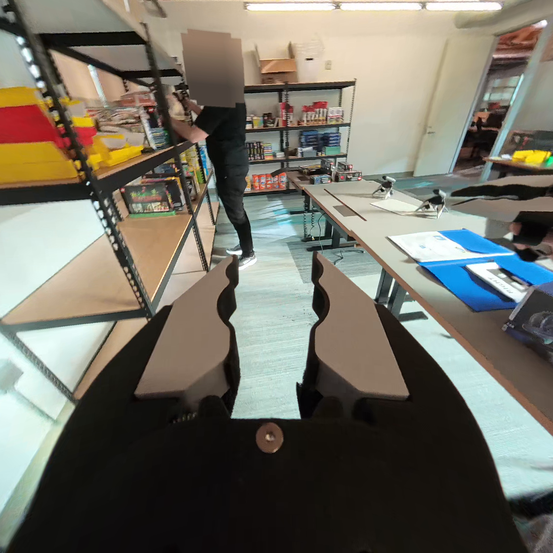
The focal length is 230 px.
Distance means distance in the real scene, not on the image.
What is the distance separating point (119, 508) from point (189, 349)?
0.038m

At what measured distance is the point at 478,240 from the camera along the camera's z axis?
3.733 ft

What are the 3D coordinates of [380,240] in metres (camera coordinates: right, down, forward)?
(0.546, -0.188, 1.216)

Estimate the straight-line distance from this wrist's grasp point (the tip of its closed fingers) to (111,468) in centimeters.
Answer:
12.3

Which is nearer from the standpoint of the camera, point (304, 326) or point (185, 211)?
point (304, 326)

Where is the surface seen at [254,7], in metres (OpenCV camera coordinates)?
(-0.280, -3.373, 2.913)

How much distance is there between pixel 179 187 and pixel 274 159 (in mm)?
3020

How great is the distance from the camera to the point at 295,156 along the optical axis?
465.9cm

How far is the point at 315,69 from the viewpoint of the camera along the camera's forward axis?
12.790ft

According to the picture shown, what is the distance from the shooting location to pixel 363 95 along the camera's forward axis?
4.490 m

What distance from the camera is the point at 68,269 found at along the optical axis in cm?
131.5

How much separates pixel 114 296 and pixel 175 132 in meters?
1.436

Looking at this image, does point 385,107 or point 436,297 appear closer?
point 436,297

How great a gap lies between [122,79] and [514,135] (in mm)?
6345

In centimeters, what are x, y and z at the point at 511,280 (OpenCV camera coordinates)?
(87.6, 1.3, 86.4)

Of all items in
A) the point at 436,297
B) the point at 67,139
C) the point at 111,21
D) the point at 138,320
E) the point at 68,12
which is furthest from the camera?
the point at 138,320

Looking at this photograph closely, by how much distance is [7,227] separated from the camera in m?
1.058

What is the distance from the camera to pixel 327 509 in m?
0.041

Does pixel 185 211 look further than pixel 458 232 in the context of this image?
Yes

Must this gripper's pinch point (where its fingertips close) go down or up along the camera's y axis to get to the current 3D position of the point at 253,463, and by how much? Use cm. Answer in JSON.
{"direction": "down", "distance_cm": 5.2}

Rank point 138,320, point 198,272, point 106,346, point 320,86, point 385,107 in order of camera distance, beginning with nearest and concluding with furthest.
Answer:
point 106,346
point 138,320
point 198,272
point 320,86
point 385,107

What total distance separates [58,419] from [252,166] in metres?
4.755

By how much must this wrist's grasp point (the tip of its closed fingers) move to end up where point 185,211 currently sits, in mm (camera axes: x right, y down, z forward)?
(-808, -559, 1906)

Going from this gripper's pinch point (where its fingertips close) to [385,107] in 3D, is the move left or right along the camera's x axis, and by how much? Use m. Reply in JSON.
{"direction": "right", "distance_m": 2.197}

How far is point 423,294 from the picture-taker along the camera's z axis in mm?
841

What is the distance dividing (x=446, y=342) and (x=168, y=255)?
74.41 inches

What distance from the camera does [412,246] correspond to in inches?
44.34
